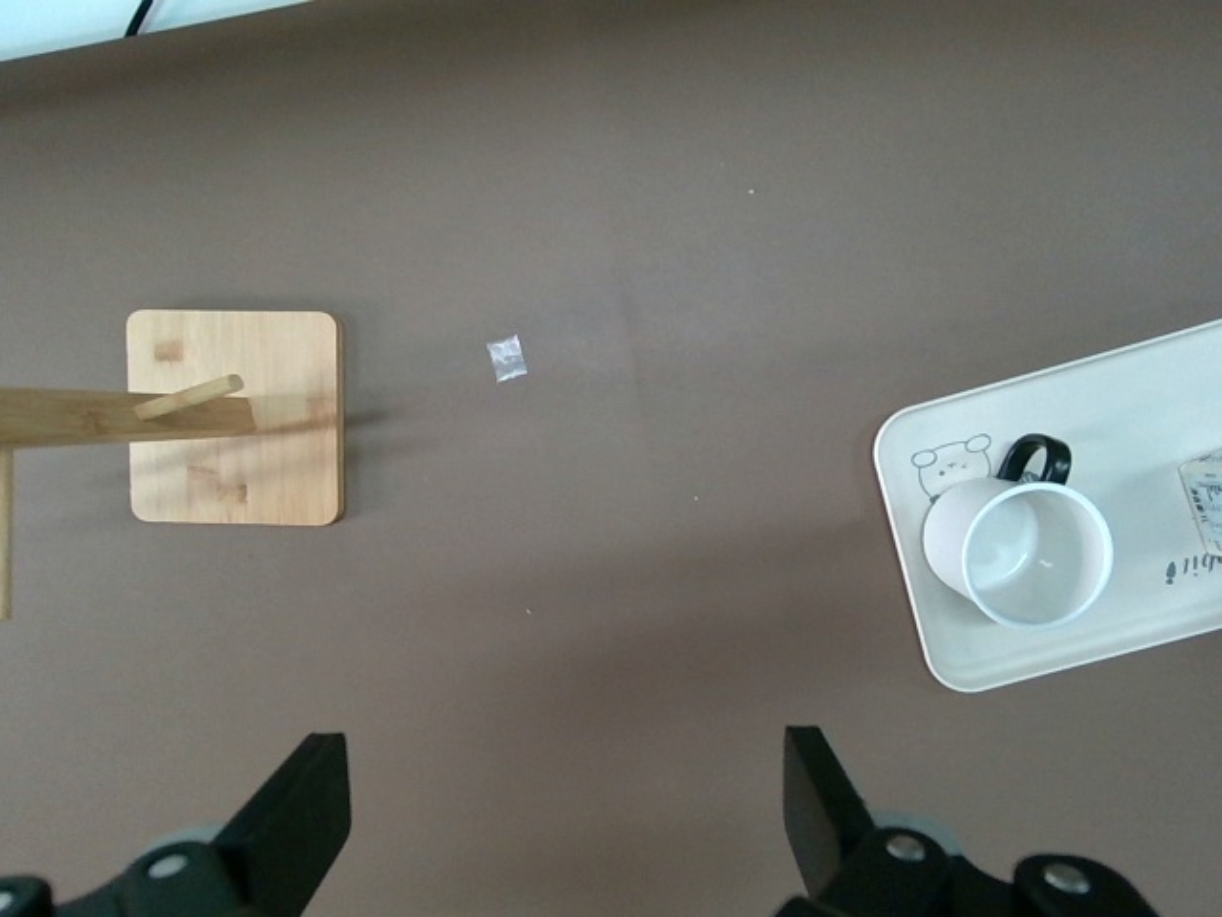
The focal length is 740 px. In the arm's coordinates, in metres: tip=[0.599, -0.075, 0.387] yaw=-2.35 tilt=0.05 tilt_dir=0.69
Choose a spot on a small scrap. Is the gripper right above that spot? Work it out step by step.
Small scrap: at (505, 358)
Spot straight below the gripper: (628, 505)
Offset right in the picture ~ -0.089 m
Offset up in the picture ~ 0.113 m
Picture right, in the arm's axes = (cos(yaw), sin(yaw)) = (cos(-2.35), sin(-2.35)) = (-0.703, -0.711)
Picture up, in the arm's axes = (-sin(yaw), cos(yaw)) = (0.711, -0.703)
Move = offset right * picture right + offset up * picture up = -0.089 * (-0.703, -0.711) + 0.113 * (0.711, -0.703) = (0.143, -0.016) m
New position = tip + move = (0.599, -0.075) + (0.143, -0.016) = (0.742, -0.091) m
Distance to move = sqrt(0.143**2 + (-0.016)**2) = 0.144 m
Lined up (within 0.02 m)? 0.144 >= 0.02, so no
